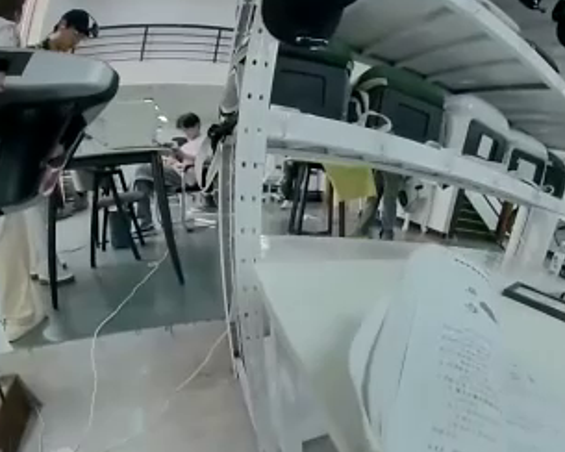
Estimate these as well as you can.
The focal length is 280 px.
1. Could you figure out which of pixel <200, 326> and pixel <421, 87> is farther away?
Farther: pixel <200, 326>
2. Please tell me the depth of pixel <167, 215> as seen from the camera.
Approximately 1641 millimeters.
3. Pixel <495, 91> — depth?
1003 millimeters from the camera.
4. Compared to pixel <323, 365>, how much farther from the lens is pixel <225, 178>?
Approximately 870 millimeters.
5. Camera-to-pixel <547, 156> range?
The camera is 933 millimeters from pixel <547, 156>.
